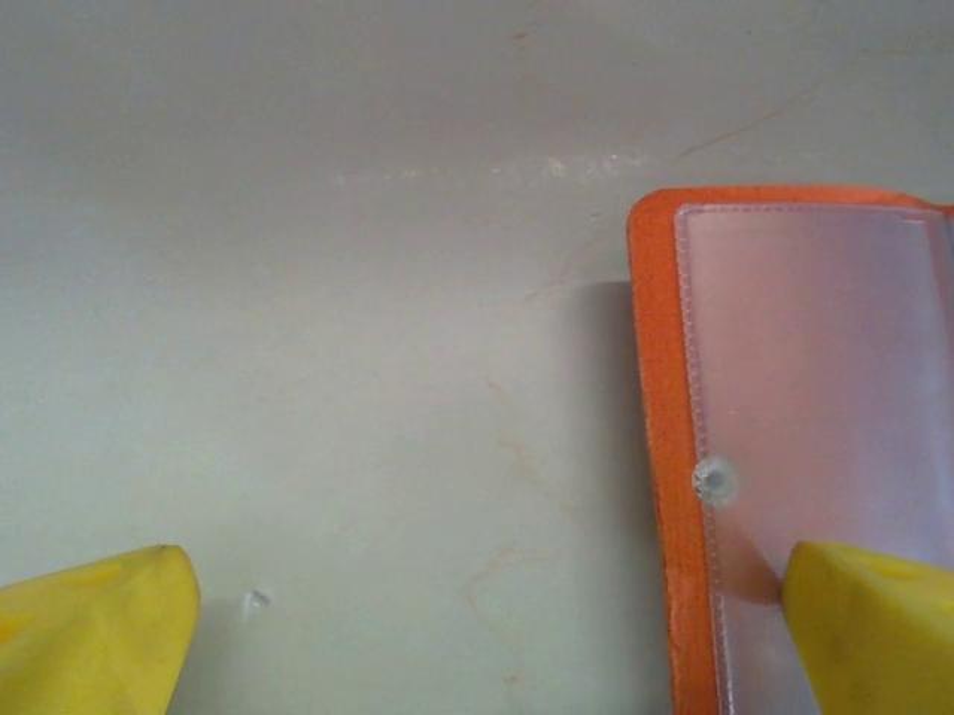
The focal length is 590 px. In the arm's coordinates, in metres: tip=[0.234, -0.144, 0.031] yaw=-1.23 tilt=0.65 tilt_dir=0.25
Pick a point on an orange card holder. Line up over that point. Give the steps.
Orange card holder: at (656, 449)
Where the gripper would land: (481, 557)
Error right in the picture ≈ 0.028 m
Error up in the picture ≈ 0.020 m
Picture right, in the arm's axes = (cos(yaw), sin(yaw)) = (cos(-1.23), sin(-1.23)) = (0.334, -0.942)
Picture up, in the arm's axes = (-sin(yaw), cos(yaw)) = (0.942, 0.334)
Move = error right * picture right + error up * picture up = 0.028 * (0.334, -0.942) + 0.020 * (0.942, 0.334) = (0.028, -0.020) m
New position = tip + move = (0.234, -0.144) + (0.028, -0.020) = (0.262, -0.164) m
Distance to move = sqrt(0.028^2 + (-0.020)^2) = 0.034 m
Lined up to begin with (within 0.02 m)? 0.034 >= 0.02, so no
